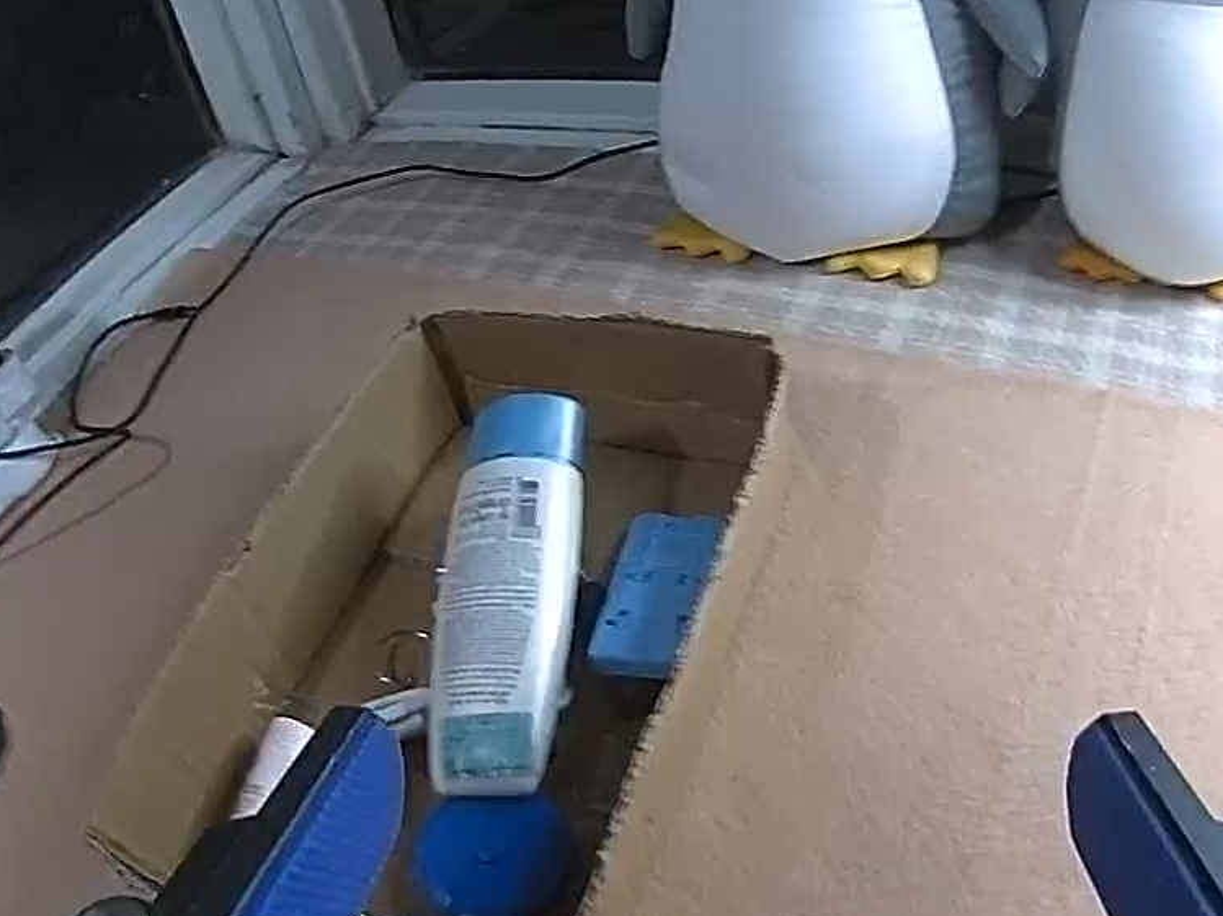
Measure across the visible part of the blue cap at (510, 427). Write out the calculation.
Real span ~ 4.1 cm
Edges: (472, 426), (582, 430)
Span in the image = sqrt((582 - 472)**2 + (430 - 426)**2) = 110 px
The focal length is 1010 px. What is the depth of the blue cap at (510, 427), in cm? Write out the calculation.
Depth = focal length * real span / span in the image = 1010 * 4.1 / 110 = 37.6 cm
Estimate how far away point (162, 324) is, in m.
0.568
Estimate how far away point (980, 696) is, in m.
0.328
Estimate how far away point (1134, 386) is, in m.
0.424
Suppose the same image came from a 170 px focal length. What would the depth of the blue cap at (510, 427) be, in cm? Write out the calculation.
Depth = focal length * real span / span in the image = 170 * 4.1 / 110 = 6.3 cm
